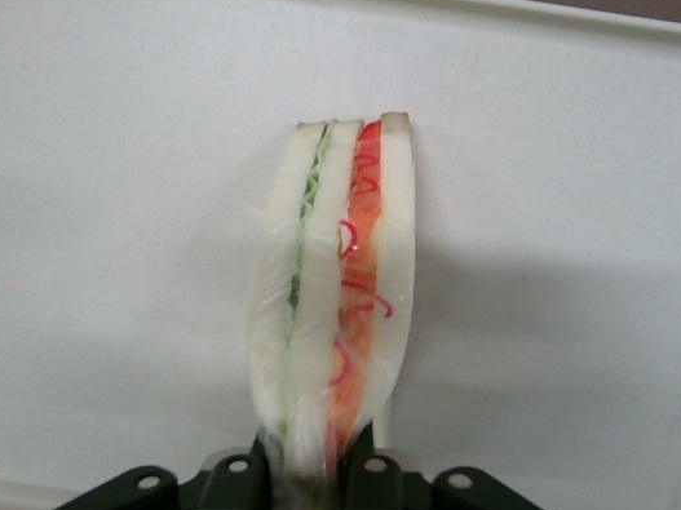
Which is farther out, pixel (251, 260) or pixel (346, 393)?
[A] pixel (346, 393)
[B] pixel (251, 260)
B

From this vantage point, how far off is pixel (424, 191)?
[A] 209mm
[B] 420mm
A

how far apart pixel (332, 181) and pixel (575, 225)
[A] 76mm
[B] 157mm
[C] 109mm
C

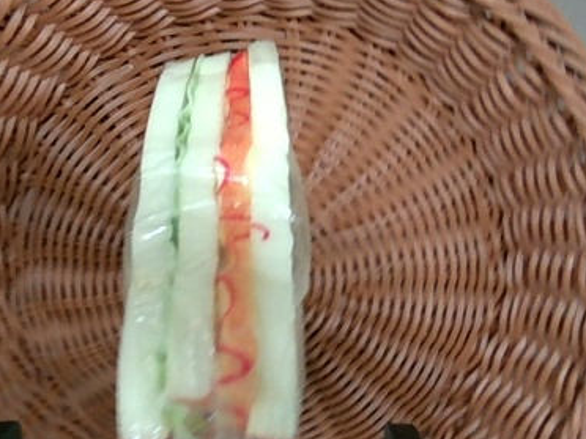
From this vantage point, how far off is pixel (558, 257)?
[A] 441mm
[B] 247mm
[C] 790mm
B

how far apart pixel (473, 373) and pixel (11, 252)
[A] 212mm
[B] 298mm
A

